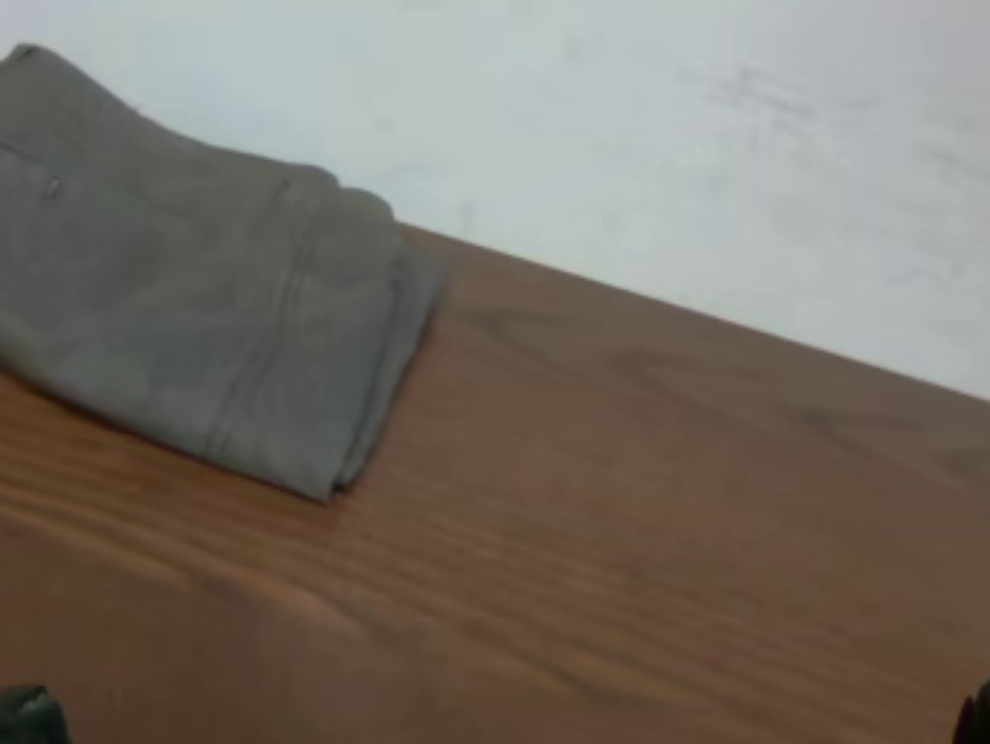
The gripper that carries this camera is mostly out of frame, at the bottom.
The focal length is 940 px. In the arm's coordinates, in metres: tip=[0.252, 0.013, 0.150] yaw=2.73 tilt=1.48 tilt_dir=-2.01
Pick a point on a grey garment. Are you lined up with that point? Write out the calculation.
Grey garment: at (10, 233)
Spot straight below the gripper: below the image
Gap right in the image ≈ -0.185 m
Gap up in the image ≈ 0.314 m
Image right, in the arm's axes = (cos(yaw), sin(yaw)) = (cos(2.73), sin(2.73)) = (-0.916, 0.400)
Image up, in the arm's axes = (-sin(yaw), cos(yaw)) = (-0.400, -0.916)
Move = gap right × image right + gap up × image up = -0.185 × (-0.916, 0.400) + 0.314 × (-0.400, -0.916) = (0.044, -0.362) m
Target = tip + move = (0.252, 0.013) + (0.044, -0.362) = (0.296, -0.349) m
Distance to move = √(0.044² + (-0.362)²) = 0.365 m
Lined up (within 0.02 m)? 0.365 ≥ 0.02, so no
